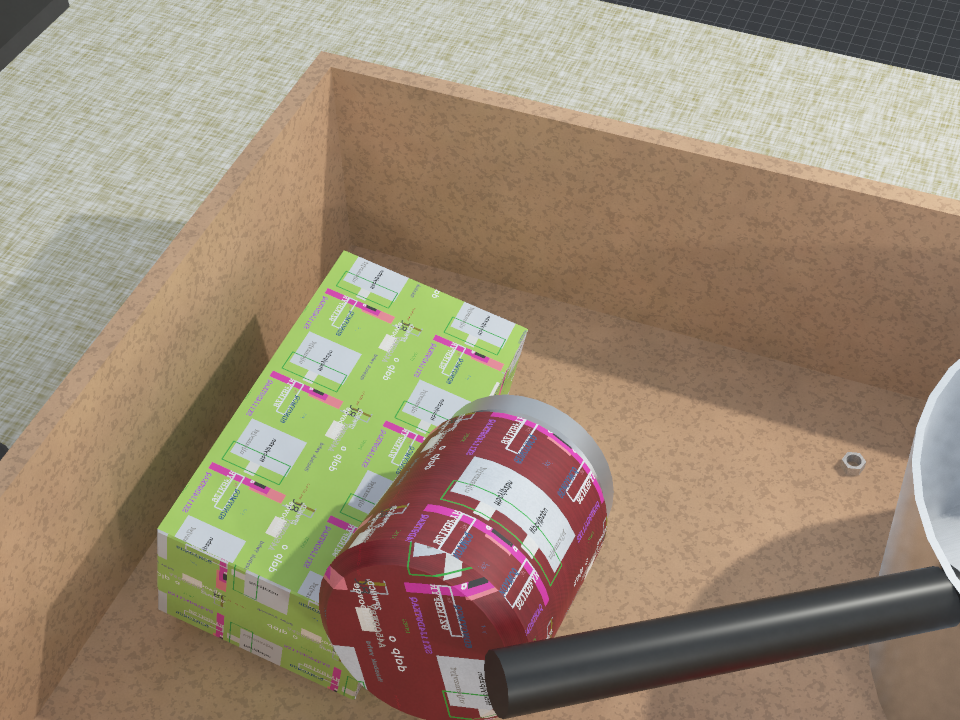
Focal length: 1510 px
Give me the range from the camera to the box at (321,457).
24.4 inches
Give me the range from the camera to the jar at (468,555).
19.8 inches
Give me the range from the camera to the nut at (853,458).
27.7 inches
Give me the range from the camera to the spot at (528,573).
20.2 inches
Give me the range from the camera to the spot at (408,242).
31.2 inches
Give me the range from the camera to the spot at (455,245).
30.7 inches
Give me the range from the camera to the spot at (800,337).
28.8 inches
